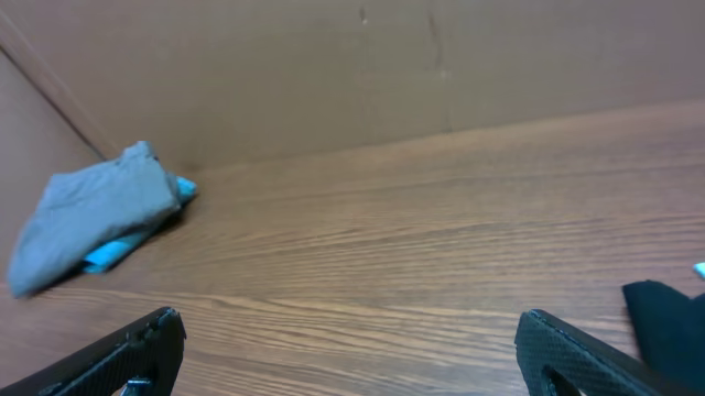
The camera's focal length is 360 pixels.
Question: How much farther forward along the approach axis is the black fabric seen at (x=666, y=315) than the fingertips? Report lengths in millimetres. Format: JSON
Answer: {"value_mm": 114}

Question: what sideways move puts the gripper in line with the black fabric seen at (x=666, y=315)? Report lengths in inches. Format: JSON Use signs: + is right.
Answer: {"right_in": 8.4}

